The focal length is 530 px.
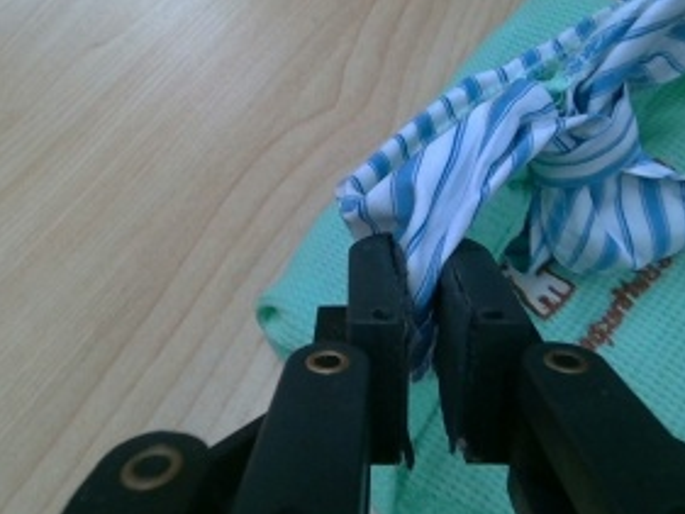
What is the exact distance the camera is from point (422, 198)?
3.56 inches

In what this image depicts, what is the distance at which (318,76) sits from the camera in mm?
204

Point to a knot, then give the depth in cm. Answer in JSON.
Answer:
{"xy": [586, 140], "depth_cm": 9.7}

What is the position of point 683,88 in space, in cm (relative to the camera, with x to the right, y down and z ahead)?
(11.8, -5.8, 17.8)

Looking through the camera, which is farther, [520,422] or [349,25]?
[349,25]

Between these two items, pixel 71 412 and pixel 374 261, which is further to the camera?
pixel 71 412

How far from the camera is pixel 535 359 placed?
0.223 feet

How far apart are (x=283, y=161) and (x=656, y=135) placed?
128mm

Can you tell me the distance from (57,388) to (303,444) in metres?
0.142

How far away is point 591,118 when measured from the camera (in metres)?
0.094

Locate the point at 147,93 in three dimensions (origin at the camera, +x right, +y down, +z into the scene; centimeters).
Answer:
(-7.7, -6.5, 21.1)

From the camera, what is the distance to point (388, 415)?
7.6 centimetres

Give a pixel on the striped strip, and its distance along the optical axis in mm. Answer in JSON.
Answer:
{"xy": [422, 242], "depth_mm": 92}

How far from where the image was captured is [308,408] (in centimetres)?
6.2

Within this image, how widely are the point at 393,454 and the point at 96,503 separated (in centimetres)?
4.0

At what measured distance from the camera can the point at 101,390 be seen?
0.166m

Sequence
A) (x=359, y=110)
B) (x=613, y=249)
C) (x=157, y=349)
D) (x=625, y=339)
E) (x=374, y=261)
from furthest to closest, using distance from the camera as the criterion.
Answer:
(x=359, y=110) → (x=157, y=349) → (x=625, y=339) → (x=613, y=249) → (x=374, y=261)

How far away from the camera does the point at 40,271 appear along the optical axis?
18.5cm

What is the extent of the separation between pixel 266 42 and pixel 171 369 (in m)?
0.133
